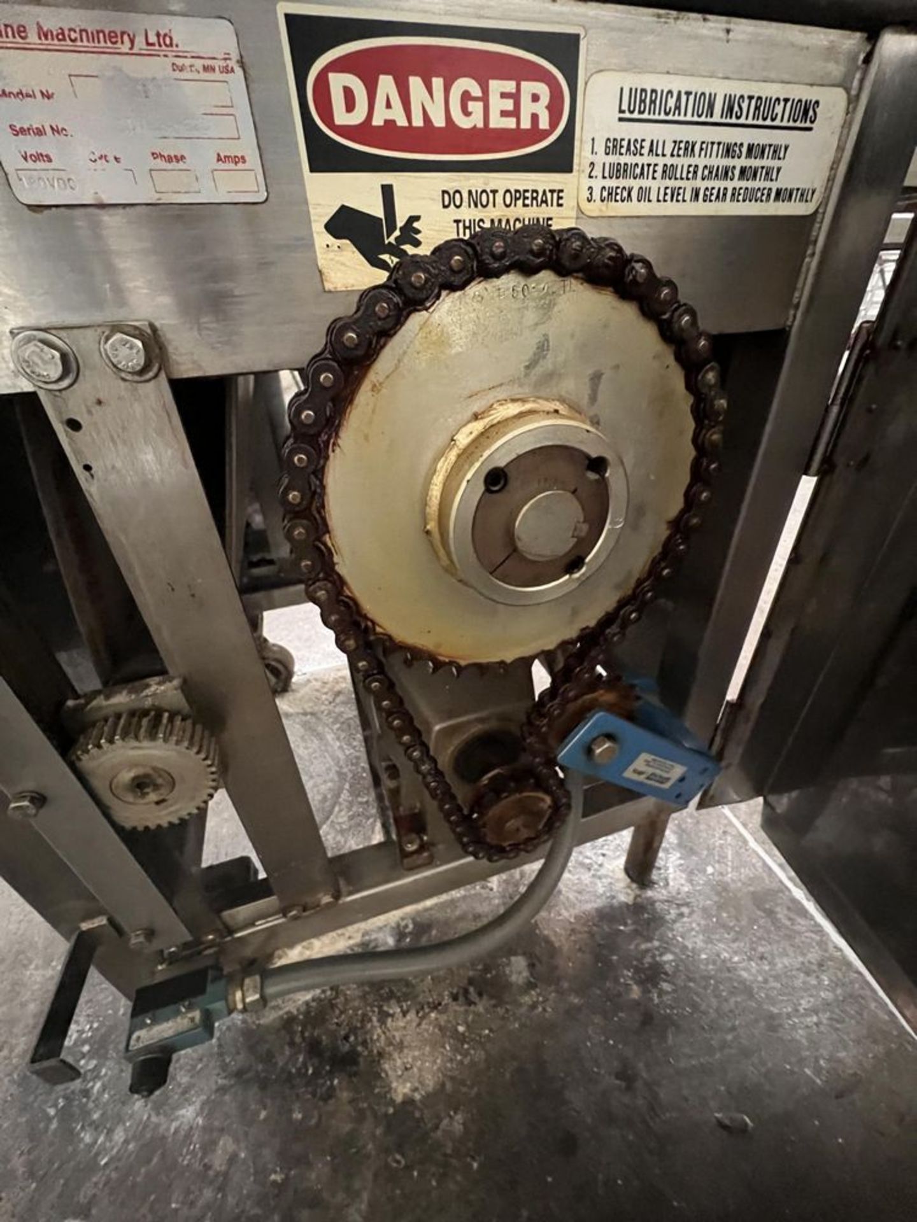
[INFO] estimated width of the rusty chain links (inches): 6.4
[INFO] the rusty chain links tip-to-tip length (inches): 9.6
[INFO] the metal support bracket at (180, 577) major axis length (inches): 10.2
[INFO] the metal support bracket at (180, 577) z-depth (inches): 11.6
